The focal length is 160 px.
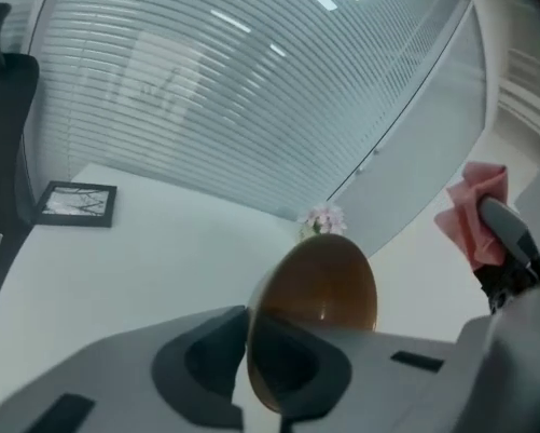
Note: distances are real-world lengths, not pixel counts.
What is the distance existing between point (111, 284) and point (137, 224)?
130 mm

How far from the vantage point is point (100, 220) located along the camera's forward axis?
0.190 m

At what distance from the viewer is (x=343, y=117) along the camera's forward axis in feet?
1.540

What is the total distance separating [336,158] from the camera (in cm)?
57.1

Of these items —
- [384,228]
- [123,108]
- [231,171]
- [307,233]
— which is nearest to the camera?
[123,108]

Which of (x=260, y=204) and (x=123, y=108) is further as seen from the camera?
(x=260, y=204)

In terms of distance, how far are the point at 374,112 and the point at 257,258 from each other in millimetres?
624

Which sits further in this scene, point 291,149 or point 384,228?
point 384,228

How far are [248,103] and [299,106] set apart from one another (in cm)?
14.2

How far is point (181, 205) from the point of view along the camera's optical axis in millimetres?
360

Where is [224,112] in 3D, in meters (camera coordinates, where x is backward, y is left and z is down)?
(-0.361, 0.105, -0.262)

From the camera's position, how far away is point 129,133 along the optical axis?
294 millimetres

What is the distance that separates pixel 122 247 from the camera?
197 millimetres

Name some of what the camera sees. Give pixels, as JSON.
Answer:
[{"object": "cloth", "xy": [474, 211]}, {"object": "bowl", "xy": [328, 279]}]

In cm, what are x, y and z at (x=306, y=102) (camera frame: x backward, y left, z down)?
(-40.8, -10.9, -31.7)

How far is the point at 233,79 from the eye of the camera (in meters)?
0.315

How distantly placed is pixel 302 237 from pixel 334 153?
0.315m

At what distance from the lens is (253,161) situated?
47.8 centimetres
